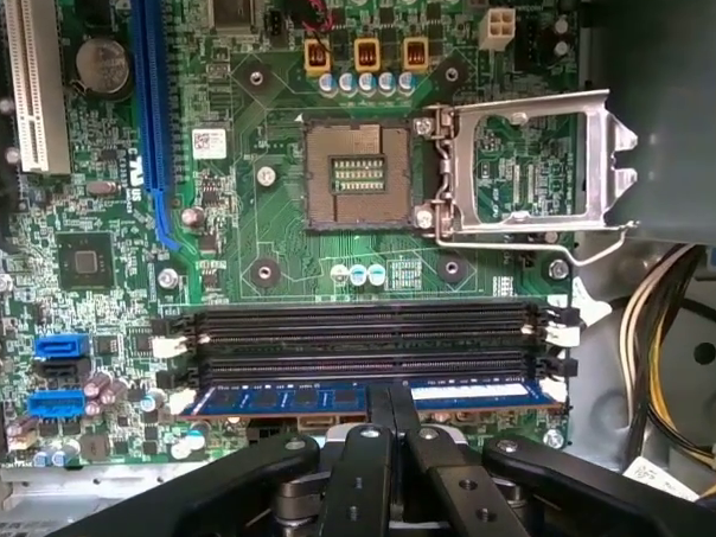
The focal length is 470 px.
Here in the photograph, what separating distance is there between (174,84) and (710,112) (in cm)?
17.6

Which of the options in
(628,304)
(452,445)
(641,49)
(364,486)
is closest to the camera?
(364,486)

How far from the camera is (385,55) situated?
0.580ft

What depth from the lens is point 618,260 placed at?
0.648 ft

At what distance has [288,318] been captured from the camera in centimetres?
18.5

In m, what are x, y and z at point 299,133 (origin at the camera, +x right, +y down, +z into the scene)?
(-0.023, -0.052, 0.180)

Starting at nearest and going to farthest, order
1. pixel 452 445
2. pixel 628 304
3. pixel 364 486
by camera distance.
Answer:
pixel 364 486
pixel 452 445
pixel 628 304

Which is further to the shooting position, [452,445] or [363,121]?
[363,121]

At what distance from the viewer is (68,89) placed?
0.176m

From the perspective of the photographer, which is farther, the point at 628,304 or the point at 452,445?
the point at 628,304

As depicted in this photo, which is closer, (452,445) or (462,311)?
(452,445)

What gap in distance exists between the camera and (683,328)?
7.94 inches

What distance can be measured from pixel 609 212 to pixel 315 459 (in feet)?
0.431

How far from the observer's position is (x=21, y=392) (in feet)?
0.625

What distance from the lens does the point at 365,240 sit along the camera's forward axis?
0.609 feet

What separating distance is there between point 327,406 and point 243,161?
98mm

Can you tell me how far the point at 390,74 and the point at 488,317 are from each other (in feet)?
0.327

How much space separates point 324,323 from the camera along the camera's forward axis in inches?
7.29

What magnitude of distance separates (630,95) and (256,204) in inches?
5.53

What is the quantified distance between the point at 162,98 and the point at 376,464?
150 mm

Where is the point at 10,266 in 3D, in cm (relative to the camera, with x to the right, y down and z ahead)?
(-13.9, -0.1, 18.5)

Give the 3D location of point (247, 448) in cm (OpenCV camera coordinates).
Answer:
(-2.6, 4.2, 10.8)

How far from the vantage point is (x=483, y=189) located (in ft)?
0.604
